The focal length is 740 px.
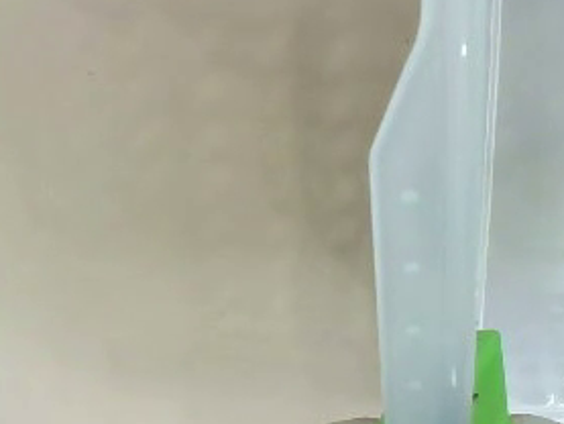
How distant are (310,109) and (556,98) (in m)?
0.05

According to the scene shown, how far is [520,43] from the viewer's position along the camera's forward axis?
144 mm

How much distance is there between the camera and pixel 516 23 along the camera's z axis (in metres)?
0.14

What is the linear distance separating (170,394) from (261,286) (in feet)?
0.20

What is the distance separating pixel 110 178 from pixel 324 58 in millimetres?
65

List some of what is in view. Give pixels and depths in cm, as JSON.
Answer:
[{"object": "thin white wall", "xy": [450, 68], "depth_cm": 7.7}]

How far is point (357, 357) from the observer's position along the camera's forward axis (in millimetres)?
207

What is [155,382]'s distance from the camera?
229 mm

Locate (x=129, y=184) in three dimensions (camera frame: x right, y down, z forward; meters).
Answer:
(-0.039, -0.007, 0.186)

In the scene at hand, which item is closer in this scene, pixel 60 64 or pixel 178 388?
pixel 60 64

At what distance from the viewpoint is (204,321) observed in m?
0.21

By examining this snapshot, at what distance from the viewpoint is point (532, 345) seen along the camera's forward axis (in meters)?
0.19

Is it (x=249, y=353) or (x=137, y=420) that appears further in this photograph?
(x=137, y=420)

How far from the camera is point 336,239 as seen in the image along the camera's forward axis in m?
0.18

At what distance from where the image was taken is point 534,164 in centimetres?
16.0

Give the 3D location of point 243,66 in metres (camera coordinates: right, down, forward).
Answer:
(-0.009, -0.032, 0.161)

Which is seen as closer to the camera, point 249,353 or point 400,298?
point 400,298
